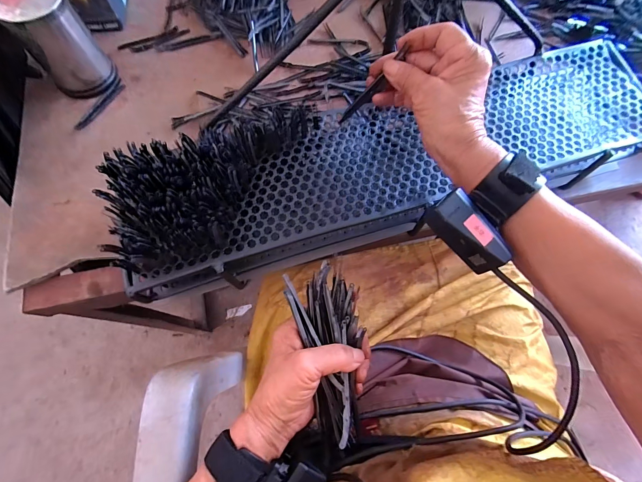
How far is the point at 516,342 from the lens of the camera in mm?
380

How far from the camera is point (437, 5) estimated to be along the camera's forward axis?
1.735 ft

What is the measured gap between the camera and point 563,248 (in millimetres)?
230

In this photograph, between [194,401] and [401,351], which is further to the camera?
[401,351]

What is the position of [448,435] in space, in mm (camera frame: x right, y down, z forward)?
(118, 179, 281)

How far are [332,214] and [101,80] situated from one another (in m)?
0.412

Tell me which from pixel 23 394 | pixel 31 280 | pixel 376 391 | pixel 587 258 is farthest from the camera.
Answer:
pixel 23 394

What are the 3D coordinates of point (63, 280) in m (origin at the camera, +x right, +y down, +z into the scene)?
(-0.314, 0.050, 0.394)

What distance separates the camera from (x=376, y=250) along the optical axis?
47.2 cm

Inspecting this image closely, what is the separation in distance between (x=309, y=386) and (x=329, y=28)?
0.532 m

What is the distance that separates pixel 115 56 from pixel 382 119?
424mm

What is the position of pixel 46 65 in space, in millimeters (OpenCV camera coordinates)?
(-360, -230, 437)

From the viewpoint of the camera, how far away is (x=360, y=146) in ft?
1.151

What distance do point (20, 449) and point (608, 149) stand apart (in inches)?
50.82

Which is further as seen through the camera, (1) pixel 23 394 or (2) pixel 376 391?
(1) pixel 23 394

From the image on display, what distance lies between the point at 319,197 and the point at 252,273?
11.8 centimetres

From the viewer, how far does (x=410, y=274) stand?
44.0cm

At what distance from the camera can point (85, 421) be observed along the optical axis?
31.45 inches

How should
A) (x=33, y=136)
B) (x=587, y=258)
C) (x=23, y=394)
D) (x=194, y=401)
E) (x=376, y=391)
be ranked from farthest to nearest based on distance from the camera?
1. (x=23, y=394)
2. (x=33, y=136)
3. (x=376, y=391)
4. (x=194, y=401)
5. (x=587, y=258)

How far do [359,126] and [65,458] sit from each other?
1029mm

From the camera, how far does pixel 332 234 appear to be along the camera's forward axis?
336 millimetres

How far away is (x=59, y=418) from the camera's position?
31.12 inches

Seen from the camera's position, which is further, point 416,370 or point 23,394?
point 23,394
